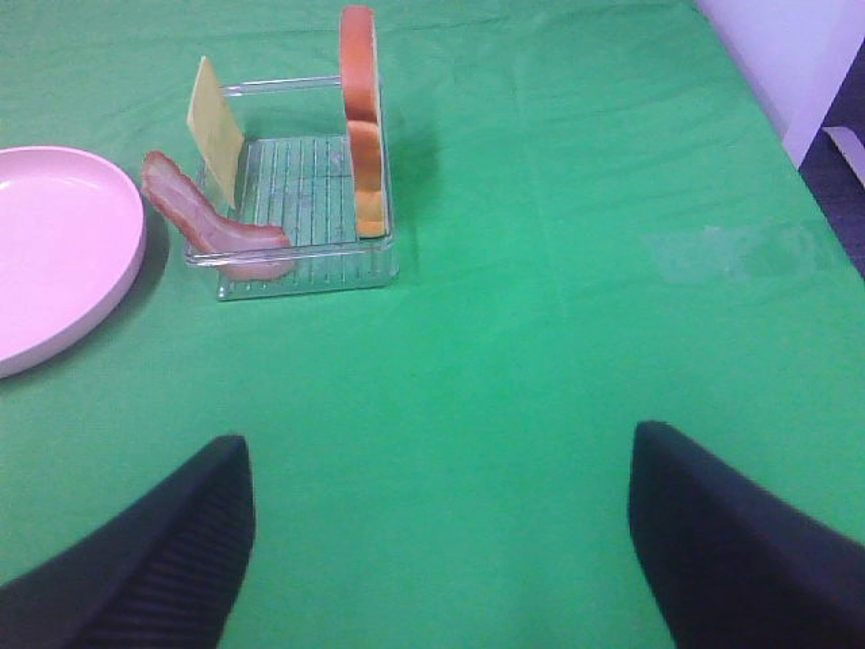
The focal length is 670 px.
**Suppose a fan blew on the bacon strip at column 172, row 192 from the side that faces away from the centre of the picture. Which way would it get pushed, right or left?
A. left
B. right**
B. right

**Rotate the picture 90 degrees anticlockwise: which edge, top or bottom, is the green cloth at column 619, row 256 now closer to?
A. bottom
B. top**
B. top

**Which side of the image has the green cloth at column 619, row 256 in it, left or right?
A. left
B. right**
B. right

